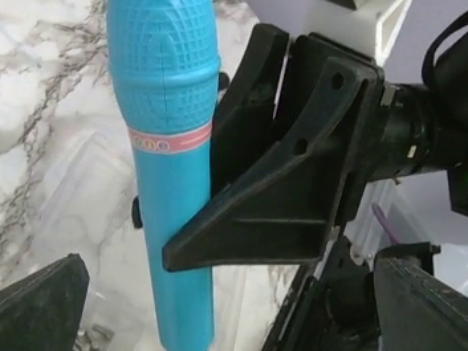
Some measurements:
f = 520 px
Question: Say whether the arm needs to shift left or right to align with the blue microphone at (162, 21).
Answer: Left, that's it.

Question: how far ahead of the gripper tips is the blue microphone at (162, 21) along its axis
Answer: 87 mm along the approach axis.

